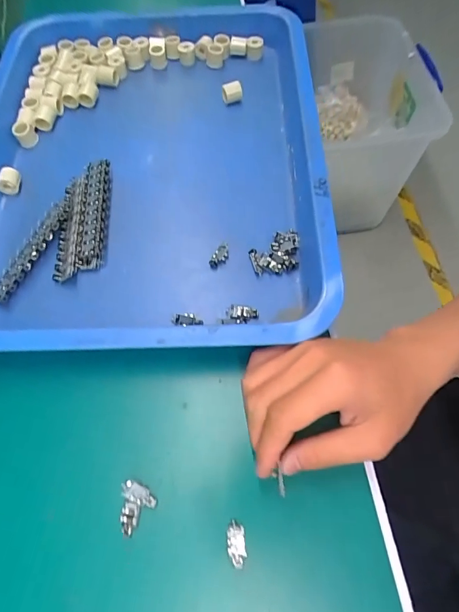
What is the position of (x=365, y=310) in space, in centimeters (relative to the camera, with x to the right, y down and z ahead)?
(49.3, 1.7, 148.0)

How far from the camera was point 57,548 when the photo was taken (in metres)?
0.311

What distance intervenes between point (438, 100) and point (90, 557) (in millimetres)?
1192

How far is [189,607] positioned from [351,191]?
3.012 ft

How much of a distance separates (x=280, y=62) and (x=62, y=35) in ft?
0.909

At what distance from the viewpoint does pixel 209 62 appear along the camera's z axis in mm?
499

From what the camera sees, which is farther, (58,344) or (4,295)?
(4,295)

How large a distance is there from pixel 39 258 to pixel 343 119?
1159 mm

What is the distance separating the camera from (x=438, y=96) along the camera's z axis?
40.09 inches

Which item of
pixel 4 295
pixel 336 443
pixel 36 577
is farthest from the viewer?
pixel 4 295

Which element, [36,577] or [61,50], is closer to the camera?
[36,577]

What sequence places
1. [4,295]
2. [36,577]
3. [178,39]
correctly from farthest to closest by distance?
[178,39] → [4,295] → [36,577]

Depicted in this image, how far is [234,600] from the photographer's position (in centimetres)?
31.8

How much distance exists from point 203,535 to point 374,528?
0.139 m

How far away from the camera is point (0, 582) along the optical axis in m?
0.288

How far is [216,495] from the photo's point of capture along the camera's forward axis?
0.352 metres

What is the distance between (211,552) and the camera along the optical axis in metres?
0.335

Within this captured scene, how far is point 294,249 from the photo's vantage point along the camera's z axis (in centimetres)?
36.3

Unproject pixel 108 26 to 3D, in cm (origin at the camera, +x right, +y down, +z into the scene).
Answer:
(-15.9, -36.6, 53.6)

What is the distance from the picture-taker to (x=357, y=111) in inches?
51.46

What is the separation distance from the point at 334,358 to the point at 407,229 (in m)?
1.221

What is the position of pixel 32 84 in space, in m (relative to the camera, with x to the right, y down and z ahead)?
(-0.226, -0.254, 0.468)

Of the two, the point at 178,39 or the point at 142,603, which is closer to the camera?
the point at 142,603
